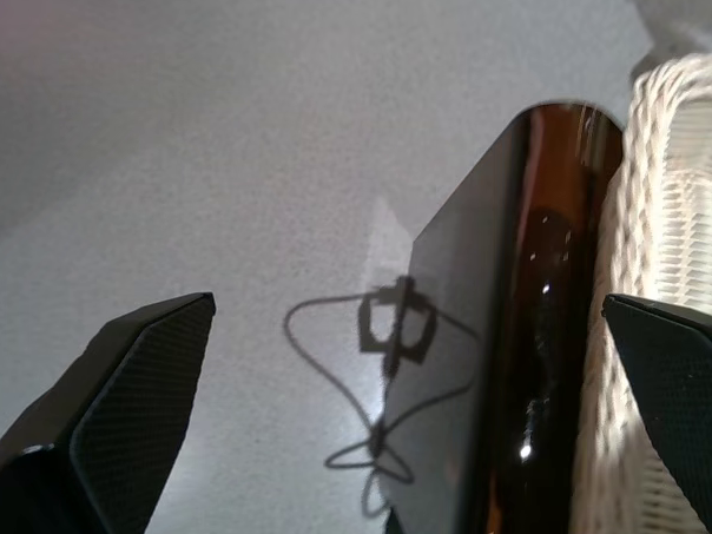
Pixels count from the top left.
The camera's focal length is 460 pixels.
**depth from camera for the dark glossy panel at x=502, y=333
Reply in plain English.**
The scene depth at the dark glossy panel at x=502, y=333 is 9.9 inches.

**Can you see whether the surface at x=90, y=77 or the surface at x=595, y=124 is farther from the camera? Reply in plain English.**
Between the surface at x=595, y=124 and the surface at x=90, y=77, the one that lies farther from the camera is the surface at x=90, y=77.

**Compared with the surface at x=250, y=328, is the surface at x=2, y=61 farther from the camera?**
yes

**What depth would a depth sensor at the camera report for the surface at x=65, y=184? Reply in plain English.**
In camera coordinates, the surface at x=65, y=184 has a depth of 25.4 inches.

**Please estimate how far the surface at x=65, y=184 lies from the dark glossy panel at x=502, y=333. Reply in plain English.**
The Euclidean distance from the surface at x=65, y=184 to the dark glossy panel at x=502, y=333 measures 25.5 inches.

